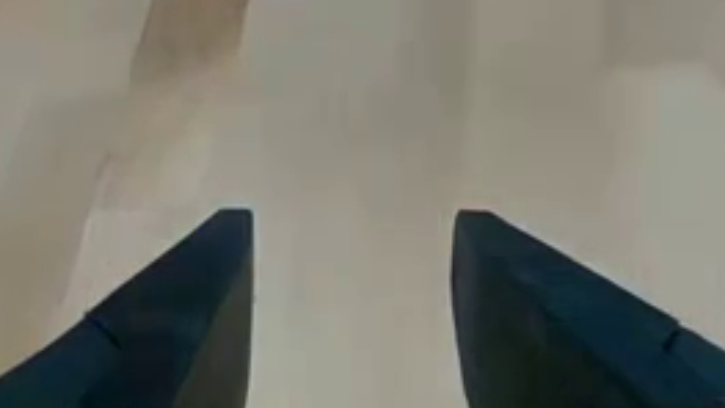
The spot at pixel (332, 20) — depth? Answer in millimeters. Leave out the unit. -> 342
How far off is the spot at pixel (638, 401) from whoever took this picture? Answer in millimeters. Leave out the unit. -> 69
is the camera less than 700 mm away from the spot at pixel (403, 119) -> Yes.
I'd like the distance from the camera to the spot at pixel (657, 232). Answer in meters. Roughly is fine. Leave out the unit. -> 0.28
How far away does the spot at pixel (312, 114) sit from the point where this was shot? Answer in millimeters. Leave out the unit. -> 326
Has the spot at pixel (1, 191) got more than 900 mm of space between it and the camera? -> No.
